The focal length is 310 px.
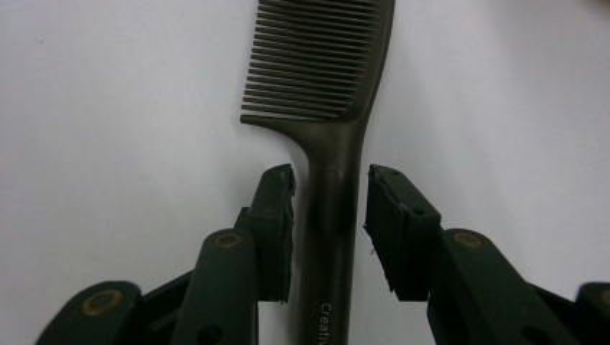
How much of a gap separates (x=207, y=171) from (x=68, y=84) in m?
0.056

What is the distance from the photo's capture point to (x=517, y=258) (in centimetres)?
13.6

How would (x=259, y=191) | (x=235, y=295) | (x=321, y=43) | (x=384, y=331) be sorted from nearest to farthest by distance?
(x=235, y=295) < (x=259, y=191) < (x=321, y=43) < (x=384, y=331)

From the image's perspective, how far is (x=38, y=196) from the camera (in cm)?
10.7

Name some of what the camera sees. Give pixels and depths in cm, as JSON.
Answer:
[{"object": "dark comb", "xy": [327, 94], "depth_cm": 10.0}]

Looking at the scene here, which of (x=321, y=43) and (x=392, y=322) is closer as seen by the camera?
(x=321, y=43)

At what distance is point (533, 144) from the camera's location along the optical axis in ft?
0.448

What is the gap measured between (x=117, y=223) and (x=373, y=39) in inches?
4.31

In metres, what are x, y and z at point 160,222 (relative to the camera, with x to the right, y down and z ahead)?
(-0.052, 0.018, 0.113)

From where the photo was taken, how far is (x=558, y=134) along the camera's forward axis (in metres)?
0.139

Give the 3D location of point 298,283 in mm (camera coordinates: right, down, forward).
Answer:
(-2, 37, 103)

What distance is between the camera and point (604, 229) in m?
0.143

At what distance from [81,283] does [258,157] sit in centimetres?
7.7

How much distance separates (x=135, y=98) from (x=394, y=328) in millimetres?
134

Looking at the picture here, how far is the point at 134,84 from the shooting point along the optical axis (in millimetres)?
112

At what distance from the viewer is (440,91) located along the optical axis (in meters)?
0.130

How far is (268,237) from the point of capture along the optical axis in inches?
2.70

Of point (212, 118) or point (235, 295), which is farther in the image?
point (212, 118)
